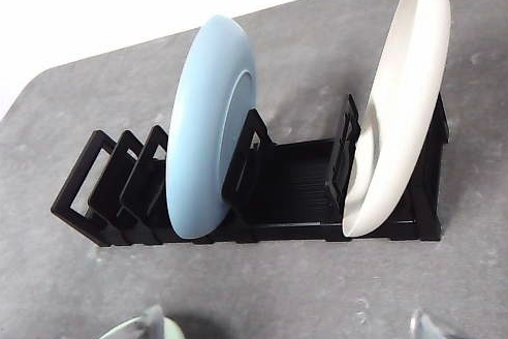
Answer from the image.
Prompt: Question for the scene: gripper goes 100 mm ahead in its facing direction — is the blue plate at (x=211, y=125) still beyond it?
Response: Yes

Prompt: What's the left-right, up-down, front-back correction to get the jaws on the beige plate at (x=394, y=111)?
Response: Right by 60 mm, up by 41 mm, forward by 157 mm

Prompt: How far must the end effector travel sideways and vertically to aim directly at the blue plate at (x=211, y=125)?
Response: Left by 57 mm, up by 23 mm

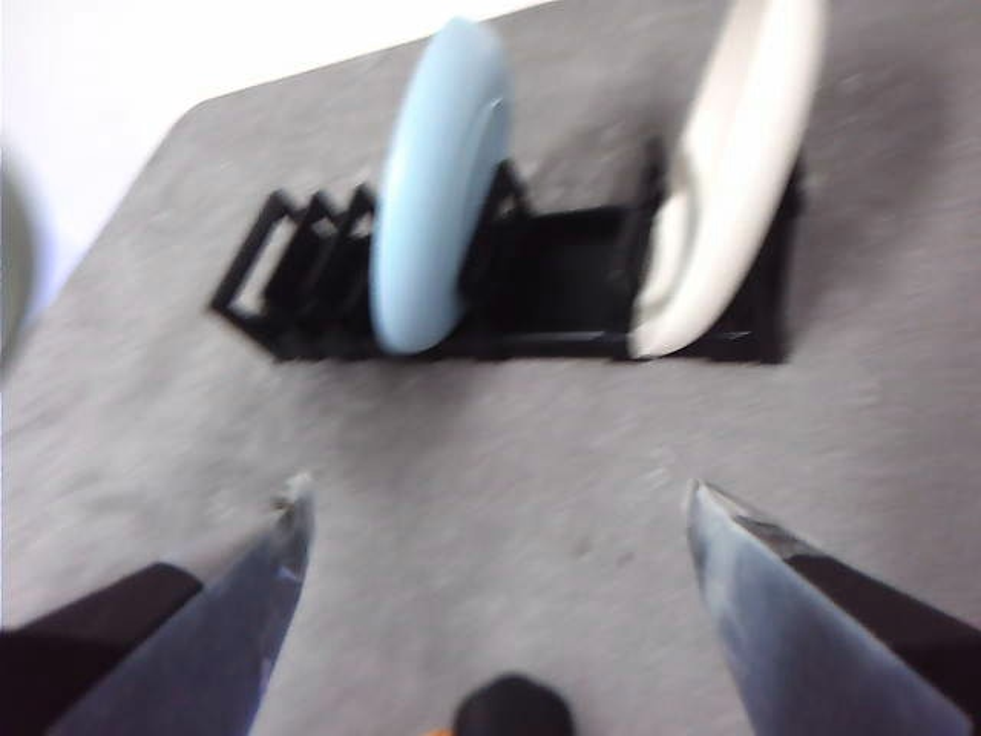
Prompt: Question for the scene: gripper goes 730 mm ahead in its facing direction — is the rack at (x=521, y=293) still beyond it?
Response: No

